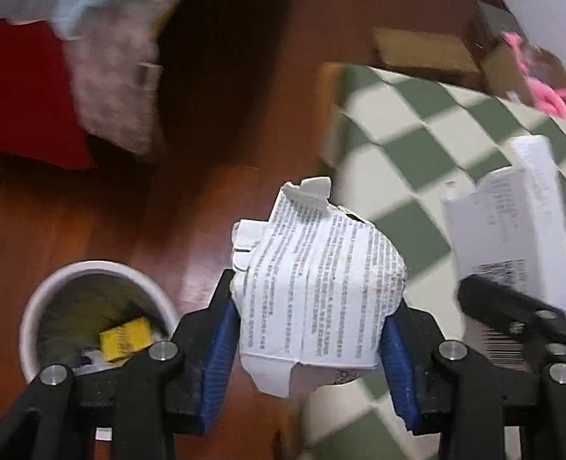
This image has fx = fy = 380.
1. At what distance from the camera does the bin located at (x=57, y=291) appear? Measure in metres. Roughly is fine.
0.48 m
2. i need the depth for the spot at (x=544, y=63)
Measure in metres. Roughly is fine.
0.98 m
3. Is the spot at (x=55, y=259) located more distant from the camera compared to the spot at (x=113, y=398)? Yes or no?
yes
